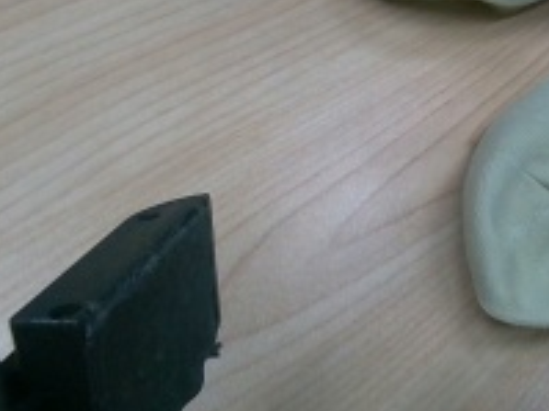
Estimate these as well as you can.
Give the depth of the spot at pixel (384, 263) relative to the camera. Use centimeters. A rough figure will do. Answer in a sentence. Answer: The photo places the spot at pixel (384, 263) at a depth of 14 centimeters.
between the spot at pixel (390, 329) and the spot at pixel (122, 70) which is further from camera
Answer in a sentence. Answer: Of the spot at pixel (390, 329) and the spot at pixel (122, 70), the more distant from the viewpoint is the spot at pixel (122, 70).
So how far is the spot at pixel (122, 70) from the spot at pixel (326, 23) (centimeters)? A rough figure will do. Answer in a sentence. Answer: Going straight from the spot at pixel (122, 70) to the spot at pixel (326, 23) covers 6 centimeters.
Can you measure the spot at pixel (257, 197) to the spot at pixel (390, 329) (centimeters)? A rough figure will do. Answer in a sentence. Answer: As the crow flies, the spot at pixel (257, 197) to the spot at pixel (390, 329) is 5 centimeters.
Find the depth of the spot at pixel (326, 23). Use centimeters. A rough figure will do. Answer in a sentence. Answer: The distance from the camera to the spot at pixel (326, 23) is 19 centimeters.
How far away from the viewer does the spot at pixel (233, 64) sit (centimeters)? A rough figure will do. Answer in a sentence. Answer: Seen from the camera, the spot at pixel (233, 64) lies at a depth of 17 centimeters.
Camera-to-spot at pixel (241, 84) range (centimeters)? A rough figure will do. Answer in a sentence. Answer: The spot at pixel (241, 84) is at a depth of 17 centimeters.
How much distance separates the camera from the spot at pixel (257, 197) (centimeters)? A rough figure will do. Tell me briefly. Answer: The spot at pixel (257, 197) sits 15 centimeters from the camera.
